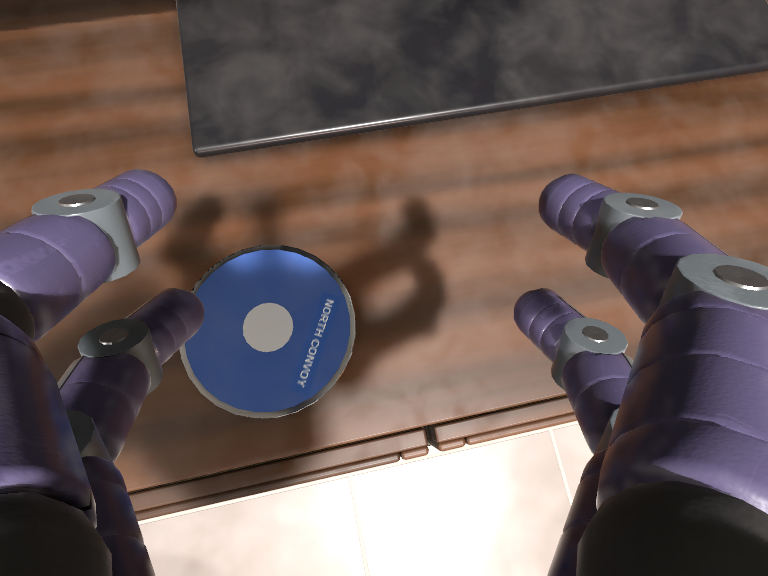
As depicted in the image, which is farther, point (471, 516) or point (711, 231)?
point (471, 516)

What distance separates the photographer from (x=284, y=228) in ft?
1.026

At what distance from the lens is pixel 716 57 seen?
0.355 metres

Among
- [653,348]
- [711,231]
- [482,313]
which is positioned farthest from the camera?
[711,231]

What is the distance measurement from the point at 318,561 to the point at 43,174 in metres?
0.842

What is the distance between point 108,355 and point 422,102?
28.4 centimetres

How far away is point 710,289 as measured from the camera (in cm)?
7.7

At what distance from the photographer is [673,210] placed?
0.112 meters

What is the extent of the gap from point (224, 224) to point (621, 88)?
1.082 feet

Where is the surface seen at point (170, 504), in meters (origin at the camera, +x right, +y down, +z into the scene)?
(-0.137, 0.139, 0.276)

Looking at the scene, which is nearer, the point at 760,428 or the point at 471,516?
the point at 760,428

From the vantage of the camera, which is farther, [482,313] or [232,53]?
[232,53]

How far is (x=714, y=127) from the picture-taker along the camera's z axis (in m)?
0.352

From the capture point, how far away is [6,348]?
0.063 m

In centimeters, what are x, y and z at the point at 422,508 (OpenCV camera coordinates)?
(8.0, 45.9, 89.3)

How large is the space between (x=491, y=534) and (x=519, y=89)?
34.27 inches

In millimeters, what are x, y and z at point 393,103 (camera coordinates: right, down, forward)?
(7, -142, 329)

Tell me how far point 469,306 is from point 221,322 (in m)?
0.172

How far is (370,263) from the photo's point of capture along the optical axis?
309 millimetres

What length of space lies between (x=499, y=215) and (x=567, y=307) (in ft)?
0.597

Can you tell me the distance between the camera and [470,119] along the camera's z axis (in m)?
0.343

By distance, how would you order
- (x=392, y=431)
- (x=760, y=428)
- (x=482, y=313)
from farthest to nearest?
(x=482, y=313), (x=392, y=431), (x=760, y=428)

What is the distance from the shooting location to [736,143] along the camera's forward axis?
0.349m
